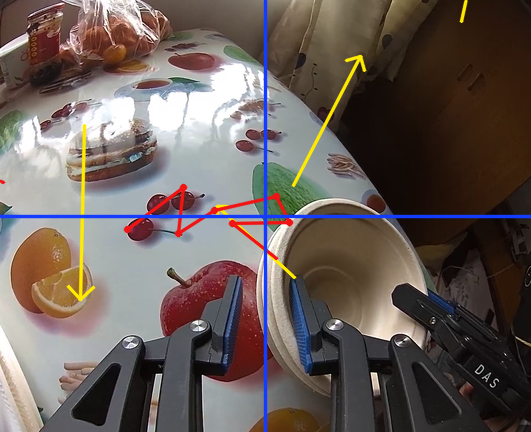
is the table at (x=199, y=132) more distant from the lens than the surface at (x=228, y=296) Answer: yes
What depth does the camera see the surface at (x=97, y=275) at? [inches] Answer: ~4.6 in
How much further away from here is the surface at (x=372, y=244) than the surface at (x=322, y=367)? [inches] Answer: ~3.9 in
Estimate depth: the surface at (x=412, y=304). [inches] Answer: ~4.8 in
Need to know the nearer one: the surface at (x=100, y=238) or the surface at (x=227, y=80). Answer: the surface at (x=100, y=238)
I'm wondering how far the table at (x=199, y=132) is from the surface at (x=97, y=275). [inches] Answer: ~6.7 in
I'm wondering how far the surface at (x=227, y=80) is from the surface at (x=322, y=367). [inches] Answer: ~14.2 in
